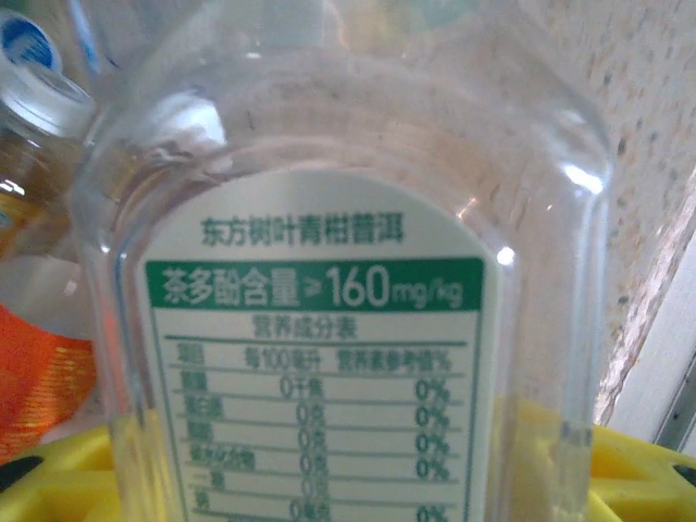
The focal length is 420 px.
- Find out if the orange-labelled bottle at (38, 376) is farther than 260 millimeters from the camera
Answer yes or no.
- no
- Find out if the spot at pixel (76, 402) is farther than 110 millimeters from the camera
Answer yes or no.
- yes
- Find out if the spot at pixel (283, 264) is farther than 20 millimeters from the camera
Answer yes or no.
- yes
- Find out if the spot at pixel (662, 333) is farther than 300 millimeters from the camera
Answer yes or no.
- no
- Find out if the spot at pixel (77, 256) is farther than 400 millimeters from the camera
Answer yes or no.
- no
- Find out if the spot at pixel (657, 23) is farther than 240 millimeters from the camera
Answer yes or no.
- no
